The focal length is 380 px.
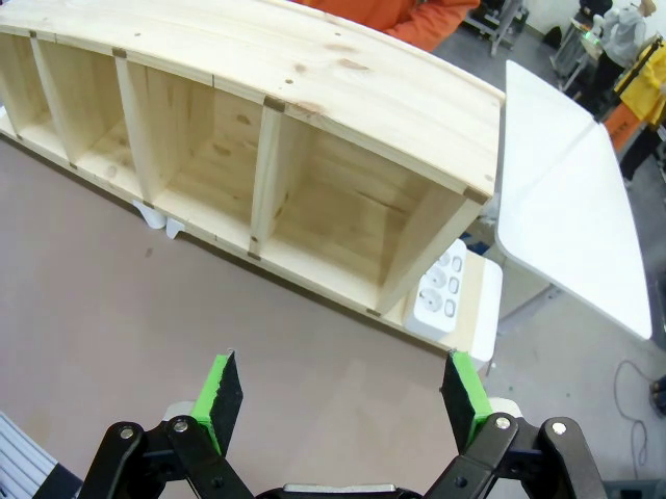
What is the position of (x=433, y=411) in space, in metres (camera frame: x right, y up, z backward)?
(0.156, -0.238, -0.542)

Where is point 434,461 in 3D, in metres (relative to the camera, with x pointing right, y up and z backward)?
(0.153, -0.307, -0.502)

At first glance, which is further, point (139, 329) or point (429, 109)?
point (139, 329)

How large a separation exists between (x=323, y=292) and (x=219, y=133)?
1.083 ft

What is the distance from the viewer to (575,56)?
3.60 metres

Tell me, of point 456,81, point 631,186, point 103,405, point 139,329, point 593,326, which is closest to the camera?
point 456,81

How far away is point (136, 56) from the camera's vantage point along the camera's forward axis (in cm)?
30.8

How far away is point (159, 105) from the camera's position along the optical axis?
424 millimetres

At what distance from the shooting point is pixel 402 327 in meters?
0.56

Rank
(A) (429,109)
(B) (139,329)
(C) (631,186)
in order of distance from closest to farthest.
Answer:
(A) (429,109)
(B) (139,329)
(C) (631,186)

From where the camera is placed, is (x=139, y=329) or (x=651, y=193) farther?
(x=651, y=193)

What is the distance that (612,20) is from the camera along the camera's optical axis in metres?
2.41

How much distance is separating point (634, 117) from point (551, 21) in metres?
3.45

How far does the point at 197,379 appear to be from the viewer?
0.48m

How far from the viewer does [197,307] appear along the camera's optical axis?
21.21 inches

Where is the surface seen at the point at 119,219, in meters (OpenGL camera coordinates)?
(-0.368, 0.067, -0.573)

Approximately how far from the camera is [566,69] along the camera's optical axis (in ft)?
12.64

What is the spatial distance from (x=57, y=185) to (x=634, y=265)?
152.0cm

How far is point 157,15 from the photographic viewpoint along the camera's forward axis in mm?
340

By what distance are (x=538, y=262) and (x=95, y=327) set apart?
89.5 cm

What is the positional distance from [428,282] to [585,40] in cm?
465.5

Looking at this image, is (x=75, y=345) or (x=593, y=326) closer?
(x=75, y=345)

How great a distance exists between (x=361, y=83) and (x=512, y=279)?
186.3 centimetres
